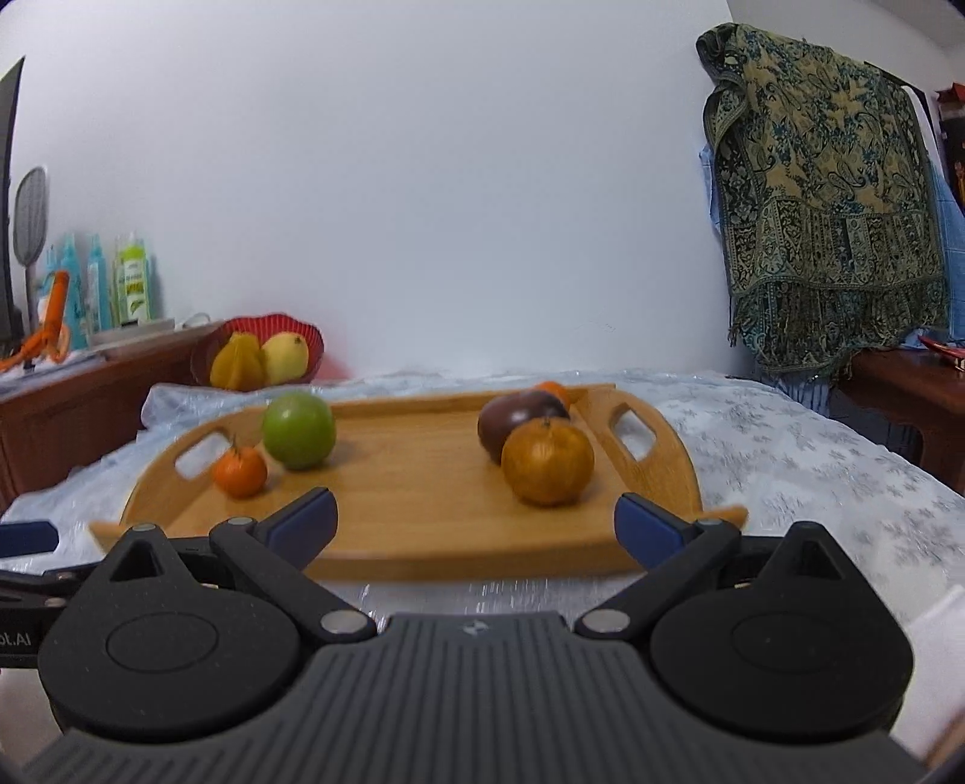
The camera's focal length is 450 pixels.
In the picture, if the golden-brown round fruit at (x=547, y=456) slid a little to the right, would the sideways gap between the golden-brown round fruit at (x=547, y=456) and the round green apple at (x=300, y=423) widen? Yes.
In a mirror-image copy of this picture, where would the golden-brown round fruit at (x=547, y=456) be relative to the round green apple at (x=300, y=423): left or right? Left.
